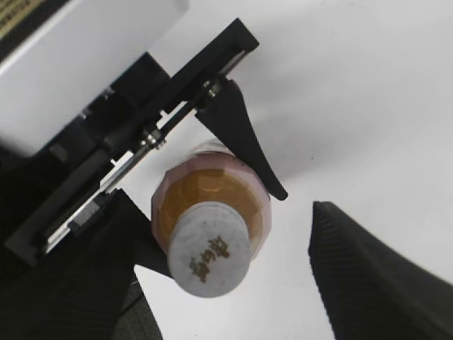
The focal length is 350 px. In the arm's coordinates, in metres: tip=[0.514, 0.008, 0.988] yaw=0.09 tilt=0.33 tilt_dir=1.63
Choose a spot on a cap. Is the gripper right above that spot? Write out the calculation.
Cap: at (210, 248)
Where the gripper would land: (224, 229)
Gap right in the picture ≈ -0.005 m
Gap up in the picture ≈ -0.007 m
Picture right, in the arm's axes = (cos(yaw), sin(yaw)) = (cos(0.09), sin(0.09)) = (0.996, 0.090)
Picture up, in the arm's axes = (-sin(yaw), cos(yaw)) = (-0.090, 0.996)
Move = gap right × picture right + gap up × picture up = -0.005 × (0.996, 0.090) + (-0.007) × (-0.090, 0.996) = (-0.004, -0.007) m
New position = tip + move = (0.514, 0.008) + (-0.004, -0.007) = (0.510, 0.001) m
Distance to move = √((-0.004)² + (-0.007)²) = 0.008 m
Lined up (within 0.02 m)? 0.008 < 0.02, so yes
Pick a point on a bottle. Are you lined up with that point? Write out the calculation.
Bottle: at (206, 191)
Where the gripper would land: (224, 229)
Gap right in the picture ≈ -0.008 m
Gap up in the picture ≈ 0.006 m
Picture right, in the arm's axes = (cos(yaw), sin(yaw)) = (cos(0.09), sin(0.09)) = (0.996, 0.090)
Picture up, in the arm's axes = (-sin(yaw), cos(yaw)) = (-0.090, 0.996)
Move = gap right × picture right + gap up × picture up = -0.008 × (0.996, 0.090) + 0.006 × (-0.090, 0.996) = (-0.009, 0.005) m
New position = tip + move = (0.514, 0.008) + (-0.009, 0.005) = (0.505, 0.013) m
Distance to move = √((-0.009)² + 0.005²) = 0.010 m
Lined up (within 0.02 m)? 0.010 < 0.02, so yes
